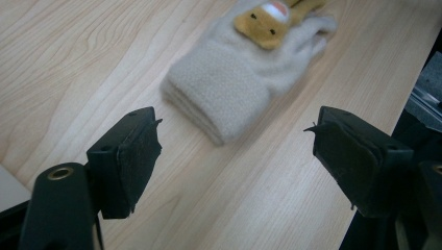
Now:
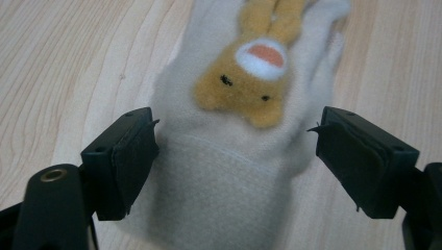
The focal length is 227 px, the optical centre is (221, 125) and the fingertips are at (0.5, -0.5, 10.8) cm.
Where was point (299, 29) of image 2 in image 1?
[300, 22]
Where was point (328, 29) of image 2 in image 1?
[317, 30]
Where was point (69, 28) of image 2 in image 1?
out of view
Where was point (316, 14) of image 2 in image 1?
[313, 20]
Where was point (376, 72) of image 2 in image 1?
[342, 71]
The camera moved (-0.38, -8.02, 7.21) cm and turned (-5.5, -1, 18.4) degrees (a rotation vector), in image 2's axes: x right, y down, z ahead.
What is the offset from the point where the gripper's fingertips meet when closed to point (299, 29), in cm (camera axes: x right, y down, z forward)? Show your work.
In image 1: (300, 22)
Lens distortion: small
Corrected for the turn = (300, 22) rotated by (5.5, 1, -18.4) degrees = (266, -28)
Disparity in y = -28 - 29 = -57 px
Pixels from centre = -28 - 125 = -153 px
Depth = (focal length * move down - pixels from centre * move ahead) / disparity = (227 * (-8.02) - (-153) * 7.21) / (-57) = (-1820.54 - (-1103.13)) / (-57) = -717.41 / (-57) = 12.6 cm
Right of the camera = (x - centre x) * depth / focal length = (299 - 221) * 12.6 / 227 = 4.3 cm
Down from the camera = (y - centre y) * depth / focal length = (29 - 125) * 12.6 / 227 = -5.3 cm
From the fingertips = (right, down, depth) - fingertips = (4.3, -5.3, 12.6) - (0.5, -0.5, 10.8) = (3.8, -4.8, 1.8) cm
Between the fingers? no
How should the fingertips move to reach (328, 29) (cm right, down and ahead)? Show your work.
In image 1: (317, 30)
Lens distortion: small
Corrected for the turn = (317, 30) rotated by (5.5, 1, -18.4) degrees = (286, -25)
Disparity in y = -25 - 29 = -54 px
Pixels from centre = -25 - 125 = -150 px
Depth = (focal length * move down - pixels from centre * move ahead) / disparity = (227 * (-8.02) - (-150) * 7.21) / (-54) = (-1820.54 - (-1081.5)) / (-54) = -739.04 / (-54) = 13.7 cm
Right of the camera = (x - centre x) * depth / focal length = (328 - 221) * 13.7 / 227 = 6.5 cm
Down from the camera = (y - centre y) * depth / focal length = (29 - 125) * 13.7 / 227 = -5.8 cm
From the fingertips = (right, down, depth) - fingertips = (6.5, -5.8, 13.7) - (0.5, -0.5, 10.8) = (6.0, -5.3, 2.9) cm
Between the fingers? no
